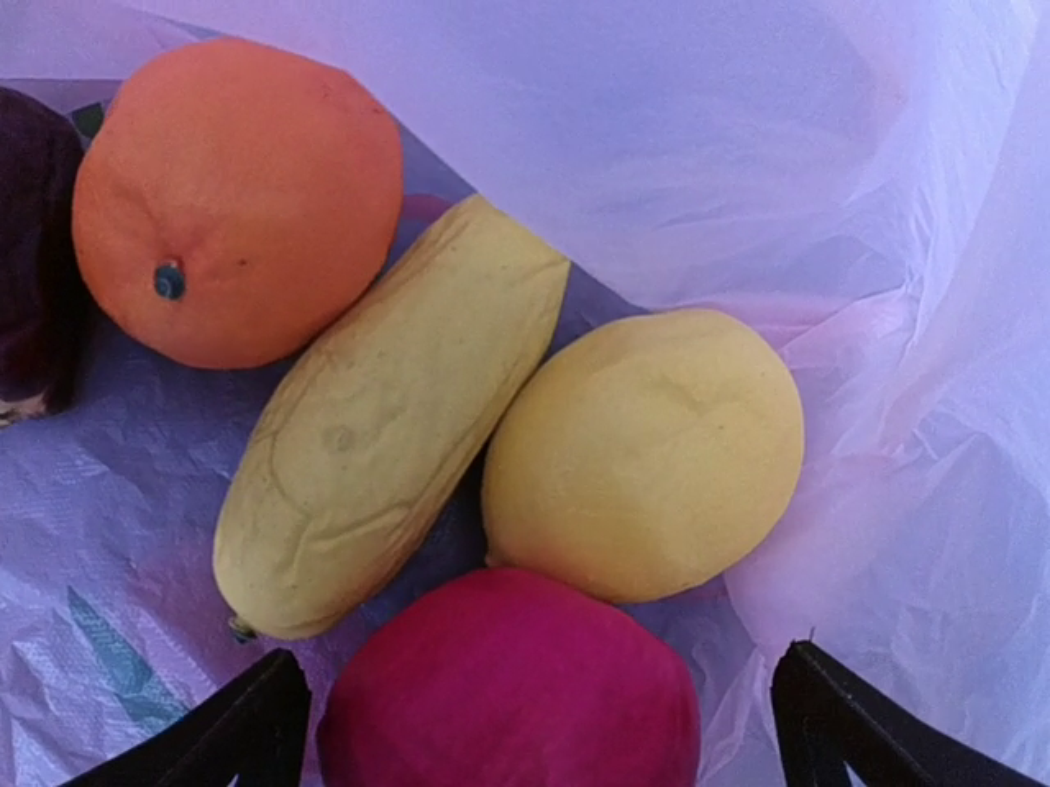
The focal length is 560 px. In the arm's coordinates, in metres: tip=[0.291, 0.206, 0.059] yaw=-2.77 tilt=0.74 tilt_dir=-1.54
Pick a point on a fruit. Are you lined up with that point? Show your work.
Fruit: at (384, 418)
Spot straight below the gripper: (542, 688)
Offset right in the image ≈ -0.028 m
Offset up in the image ≈ 0.050 m
Image right, in the arm's axes = (cos(yaw), sin(yaw)) = (cos(-2.77), sin(-2.77)) = (-0.932, -0.363)
Image up, in the arm's axes = (-sin(yaw), cos(yaw)) = (0.363, -0.932)
Move = offset right × image right + offset up × image up = -0.028 × (-0.932, -0.363) + 0.050 × (0.363, -0.932) = (0.044, -0.036) m
New position = tip + move = (0.291, 0.206) + (0.044, -0.036) = (0.335, 0.170) m
Distance to move = √(0.044² + (-0.036)²) = 0.057 m
Lined up (within 0.02 m)? 0.057 ≥ 0.02, so no
